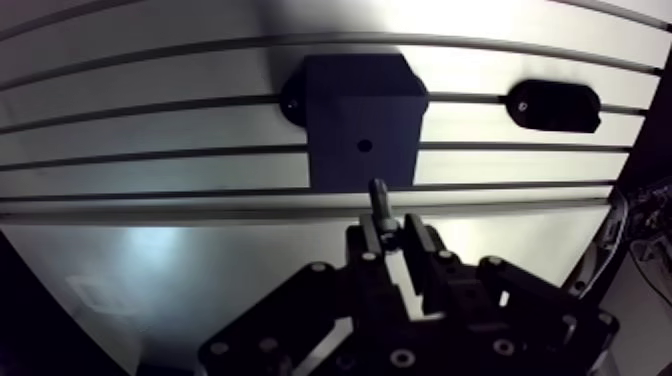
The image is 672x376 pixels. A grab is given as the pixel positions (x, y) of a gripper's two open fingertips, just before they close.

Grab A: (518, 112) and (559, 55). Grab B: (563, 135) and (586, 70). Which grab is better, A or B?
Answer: B

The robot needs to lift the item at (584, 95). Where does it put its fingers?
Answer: [[549, 136], [568, 69]]

